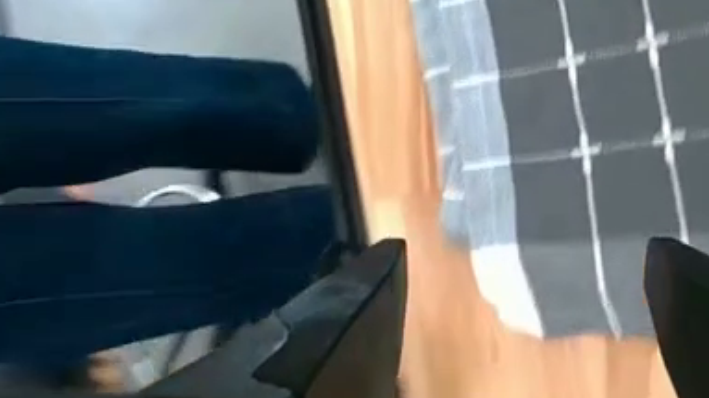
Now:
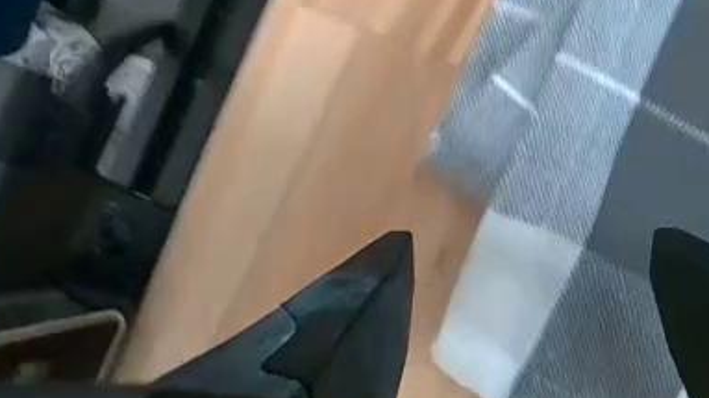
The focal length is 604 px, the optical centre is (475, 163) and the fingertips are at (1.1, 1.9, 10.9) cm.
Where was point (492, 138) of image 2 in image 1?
[457, 219]
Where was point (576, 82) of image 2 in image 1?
[475, 174]
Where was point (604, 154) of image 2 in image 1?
[507, 195]
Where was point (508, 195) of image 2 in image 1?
[474, 240]
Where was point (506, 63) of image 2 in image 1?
[449, 180]
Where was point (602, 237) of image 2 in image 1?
[525, 234]
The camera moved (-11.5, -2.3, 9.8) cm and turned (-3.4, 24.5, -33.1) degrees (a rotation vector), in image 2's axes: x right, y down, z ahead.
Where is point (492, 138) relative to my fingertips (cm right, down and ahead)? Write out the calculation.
Same point in image 1: (457, 219)
Lens distortion: small
Corrected for the turn = (457, 219) rotated by (3.4, -24.5, 33.1) degrees = (172, 88)
Parallax in x = 172 - 492 = -320 px
Pixels from centre = 172 - 475 = -303 px
Depth = (focal length × move right - pixels from centre × move ahead) / parallax = (604 × (-11.5) - (-303) × 9.8) / (-320) = (-6946 - (-2969.4)) / (-320) = -3976.6 / (-320) = 12.4 cm
Right of the camera = (x - centre x) × depth / focal length = (492 - 475) × 12.4 / 604 = 0.3 cm
Down from the camera = (y - centre y) × depth / focal length = (138 - 163) × 12.4 / 604 = -0.5 cm
Offset = (right, down, depth) - fingertips = (0.3, -0.5, 12.4) - (1.1, 1.9, 10.9) = (-0.8, -2.4, 1.5) cm
Between the fingers? no
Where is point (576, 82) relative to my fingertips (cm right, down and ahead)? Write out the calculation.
Same point in image 1: (475, 174)
Lens distortion: small
Corrected for the turn = (475, 174) rotated by (3.4, -24.5, 33.1) degrees = (219, 59)
Parallax in x = 219 - 576 = -357 px
Pixels from centre = 219 - 475 = -256 px
Depth = (focal length × move right - pixels from centre × move ahead) / parallax = (604 × (-11.5) - (-256) × 9.8) / (-357) = (-6946 - (-2508.8)) / (-357) = -4437.2 / (-357) = 12.4 cm
Right of the camera = (x - centre x) × depth / focal length = (576 - 475) × 12.4 / 604 = 2.1 cm
Down from the camera = (y - centre y) × depth / focal length = (82 - 163) × 12.4 / 604 = -1.7 cm
Offset = (right, down, depth) - fingertips = (2.1, -1.7, 12.4) - (1.1, 1.9, 10.9) = (1.0, -3.6, 1.5) cm
Between the fingers? no
